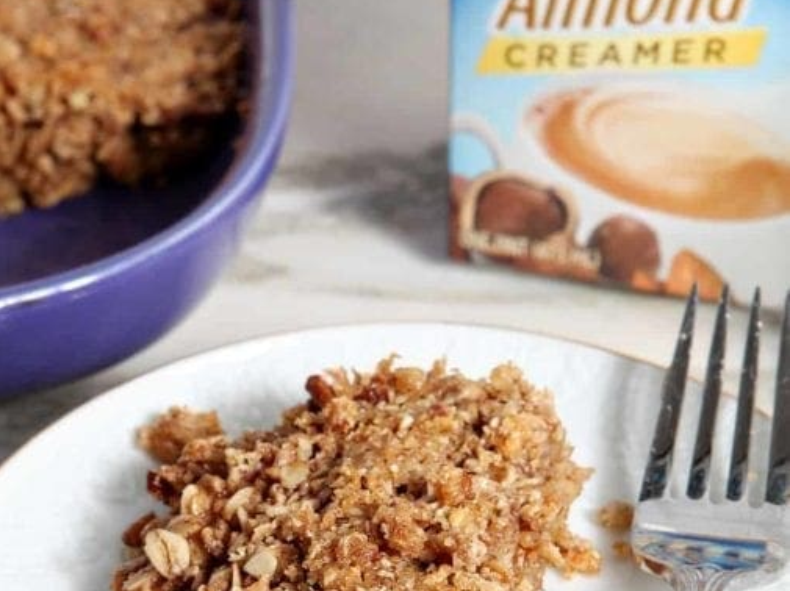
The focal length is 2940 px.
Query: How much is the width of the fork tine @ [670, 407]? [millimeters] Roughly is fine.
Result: 4 mm
